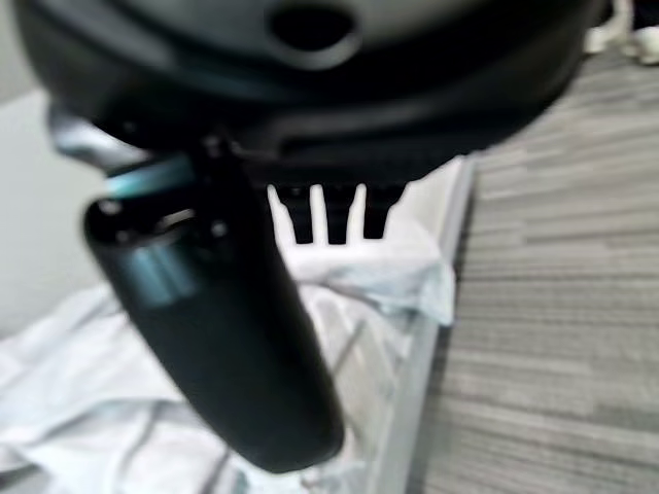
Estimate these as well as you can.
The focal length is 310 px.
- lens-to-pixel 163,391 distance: 8 inches
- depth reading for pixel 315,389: 3 inches
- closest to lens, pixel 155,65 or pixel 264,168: Pixel 155,65
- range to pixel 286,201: 4 inches
